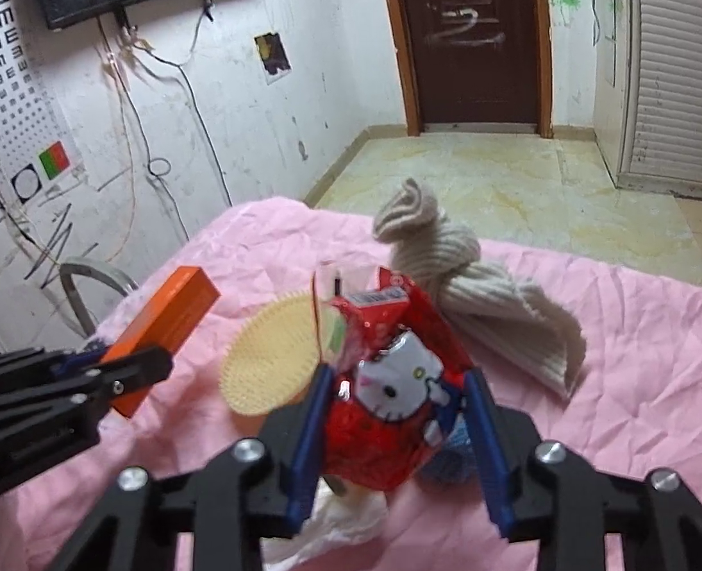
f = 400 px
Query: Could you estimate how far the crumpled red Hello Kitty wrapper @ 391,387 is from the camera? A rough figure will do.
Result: 11 centimeters
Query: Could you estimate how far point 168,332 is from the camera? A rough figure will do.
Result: 19 centimeters
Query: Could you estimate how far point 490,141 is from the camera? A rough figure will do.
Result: 213 centimeters
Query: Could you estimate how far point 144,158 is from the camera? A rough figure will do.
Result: 100 centimeters
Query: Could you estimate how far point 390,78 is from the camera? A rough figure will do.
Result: 221 centimeters
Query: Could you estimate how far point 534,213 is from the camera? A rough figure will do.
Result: 153 centimeters
